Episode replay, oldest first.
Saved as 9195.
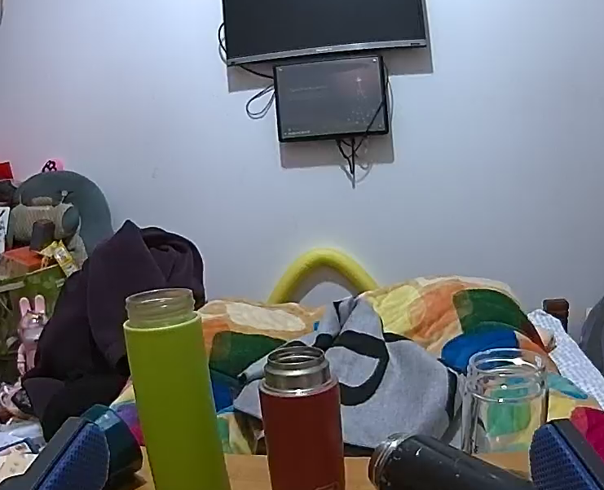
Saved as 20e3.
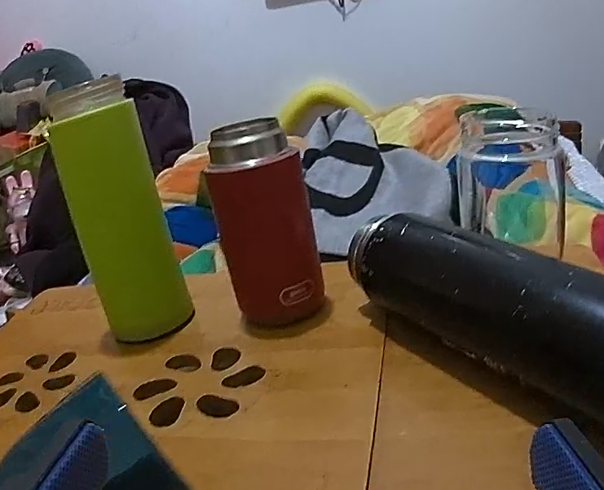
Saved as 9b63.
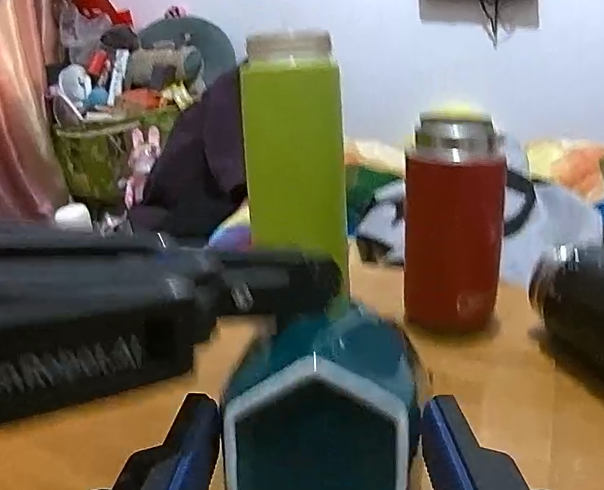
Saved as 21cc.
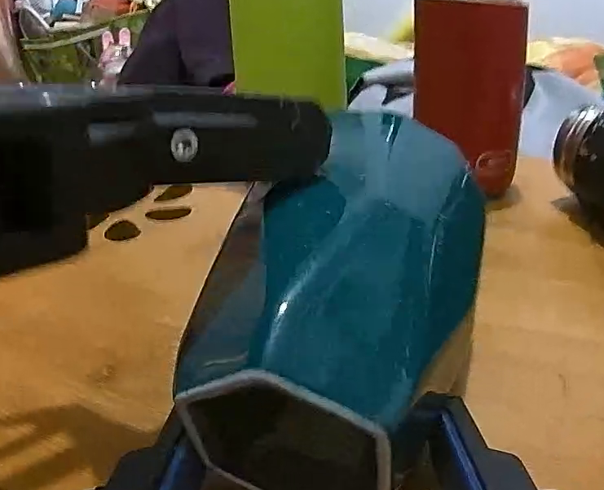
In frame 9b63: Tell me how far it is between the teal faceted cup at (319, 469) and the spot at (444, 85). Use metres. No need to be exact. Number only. 1.8
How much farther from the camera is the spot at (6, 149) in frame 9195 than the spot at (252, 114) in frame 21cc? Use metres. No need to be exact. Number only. 2.0
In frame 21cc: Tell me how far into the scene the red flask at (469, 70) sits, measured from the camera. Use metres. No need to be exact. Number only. 0.2
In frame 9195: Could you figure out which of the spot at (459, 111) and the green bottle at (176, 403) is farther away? spot at (459, 111)
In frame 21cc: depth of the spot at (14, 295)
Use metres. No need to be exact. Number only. 0.2
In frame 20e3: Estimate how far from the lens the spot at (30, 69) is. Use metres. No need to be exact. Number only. 1.8
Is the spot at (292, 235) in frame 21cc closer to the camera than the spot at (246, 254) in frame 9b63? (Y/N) Y.
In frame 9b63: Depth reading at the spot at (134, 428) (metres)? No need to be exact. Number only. 0.2
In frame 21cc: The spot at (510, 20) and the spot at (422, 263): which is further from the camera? spot at (510, 20)
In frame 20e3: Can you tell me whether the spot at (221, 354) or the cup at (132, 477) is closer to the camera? cup at (132, 477)
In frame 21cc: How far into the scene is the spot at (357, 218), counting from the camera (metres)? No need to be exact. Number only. 0.1
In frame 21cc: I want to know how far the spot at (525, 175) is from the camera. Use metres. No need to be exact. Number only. 0.3
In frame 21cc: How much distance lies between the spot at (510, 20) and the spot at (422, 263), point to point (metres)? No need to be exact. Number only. 0.2
